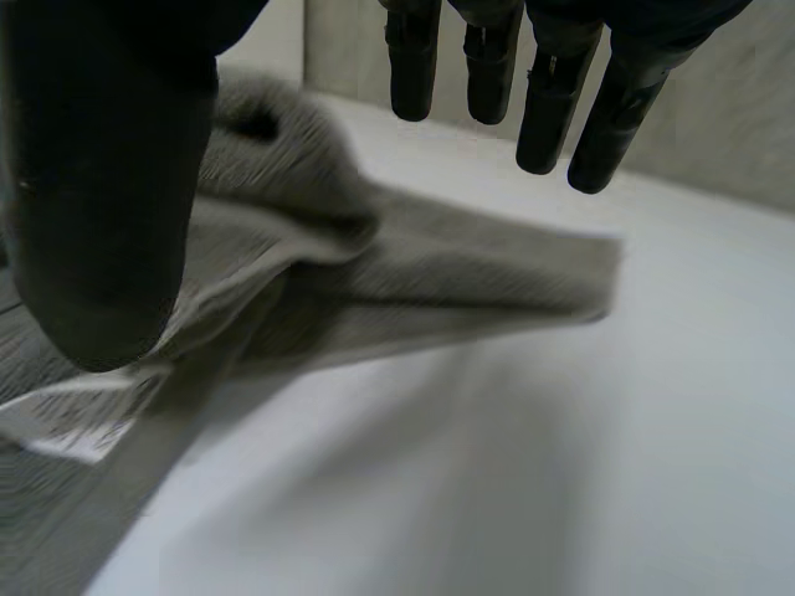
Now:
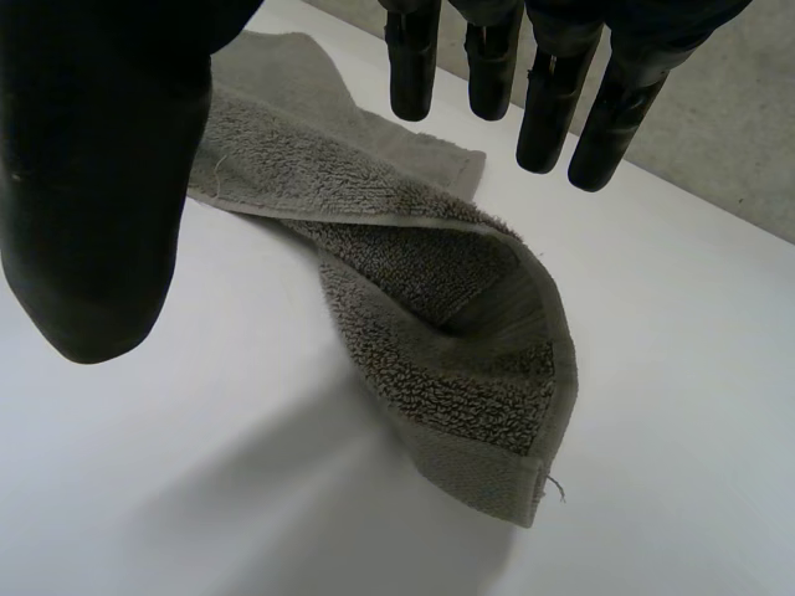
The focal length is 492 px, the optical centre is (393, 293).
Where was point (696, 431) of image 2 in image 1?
out of view
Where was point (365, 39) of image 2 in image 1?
[479, 140]
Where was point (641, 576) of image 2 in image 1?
out of view
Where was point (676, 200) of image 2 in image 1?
out of view
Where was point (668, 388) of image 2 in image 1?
out of view
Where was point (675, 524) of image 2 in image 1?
out of view
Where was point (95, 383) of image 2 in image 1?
out of view
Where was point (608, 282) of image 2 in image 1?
out of view
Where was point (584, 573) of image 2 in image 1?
out of view
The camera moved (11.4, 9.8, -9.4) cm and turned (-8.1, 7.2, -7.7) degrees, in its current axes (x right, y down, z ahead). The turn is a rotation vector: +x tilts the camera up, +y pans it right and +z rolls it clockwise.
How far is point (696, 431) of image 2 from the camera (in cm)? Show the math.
Same point in image 1: out of view, so can't triangulate
Depth by eye ≈ 24.9 cm
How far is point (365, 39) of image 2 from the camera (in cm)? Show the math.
Same point in image 1: (479, 140)
Lens distortion: small
Without the rotation = (479, 140) rotated by (8.1, -7.2, 7.7) degrees = (444, 73)
Parallax in x = 444 − 365 = 79 px
Pixels from centre = 444 − 393 = 51 px
Depth = (focal length × move right − pixels from centre × move ahead) / parallax = (492 × 11.4 − 51 × (-9.4)) / 79 = (5608.8 − (-479.4)) / 79 = 6088.2 / 79 = 77.1 cm
